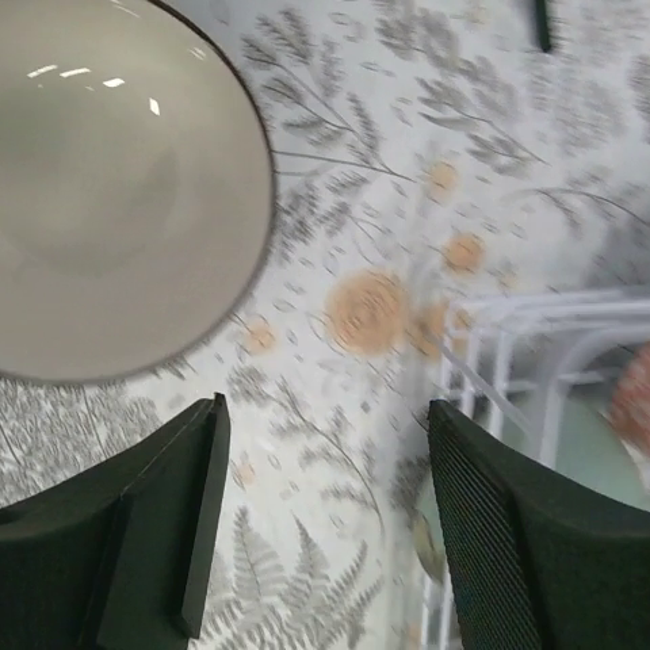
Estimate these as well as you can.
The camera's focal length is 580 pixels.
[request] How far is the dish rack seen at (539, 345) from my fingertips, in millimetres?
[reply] about 194 millimetres
